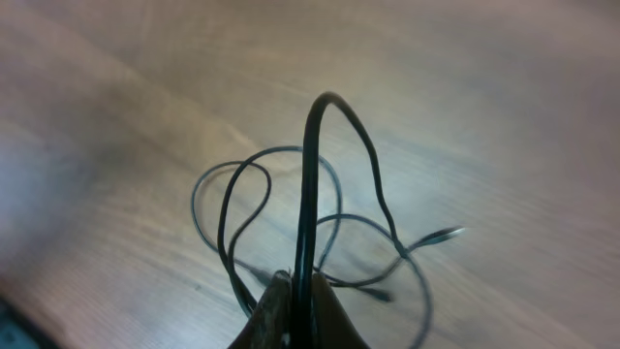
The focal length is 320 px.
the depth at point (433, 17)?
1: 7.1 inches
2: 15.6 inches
2
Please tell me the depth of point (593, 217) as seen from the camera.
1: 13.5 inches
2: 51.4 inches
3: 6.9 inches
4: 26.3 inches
1
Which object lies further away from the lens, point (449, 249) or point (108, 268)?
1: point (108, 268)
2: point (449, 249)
1
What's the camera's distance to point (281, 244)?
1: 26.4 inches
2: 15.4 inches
2
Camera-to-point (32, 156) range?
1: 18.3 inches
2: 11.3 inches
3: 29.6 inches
1
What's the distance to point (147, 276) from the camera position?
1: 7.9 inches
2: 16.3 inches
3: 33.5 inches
2
